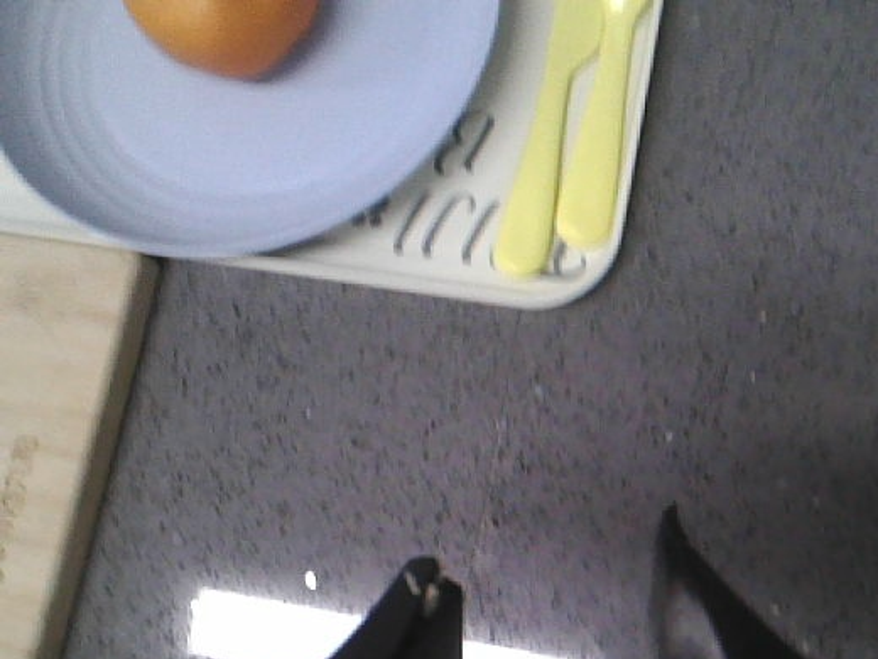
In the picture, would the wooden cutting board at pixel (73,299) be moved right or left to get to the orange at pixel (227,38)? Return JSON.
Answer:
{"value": "right"}
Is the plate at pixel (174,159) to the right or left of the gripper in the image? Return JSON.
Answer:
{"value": "left"}
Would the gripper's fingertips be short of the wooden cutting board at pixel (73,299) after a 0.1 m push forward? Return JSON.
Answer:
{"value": true}
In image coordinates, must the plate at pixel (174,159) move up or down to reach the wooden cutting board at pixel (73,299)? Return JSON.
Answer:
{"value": "down"}
